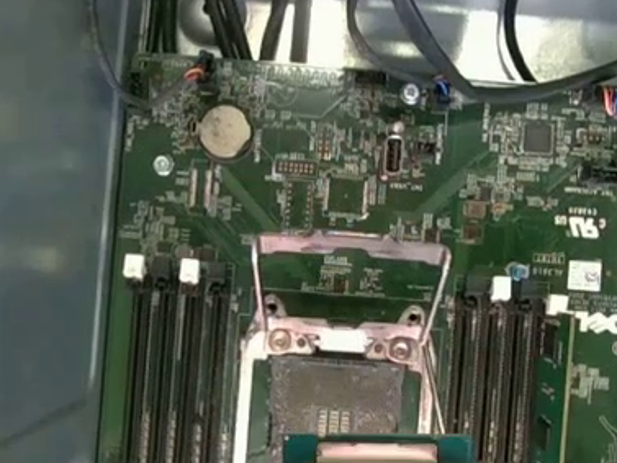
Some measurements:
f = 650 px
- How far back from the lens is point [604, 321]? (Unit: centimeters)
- 25.0 cm or so.
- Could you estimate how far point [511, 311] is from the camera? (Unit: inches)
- Close to 9.7 in.
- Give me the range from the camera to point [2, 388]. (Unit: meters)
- The depth is 0.180 m.
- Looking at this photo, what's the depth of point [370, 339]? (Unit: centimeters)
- About 24.5 cm.
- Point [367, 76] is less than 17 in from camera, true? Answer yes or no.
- yes
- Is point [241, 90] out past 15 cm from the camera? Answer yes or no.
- yes
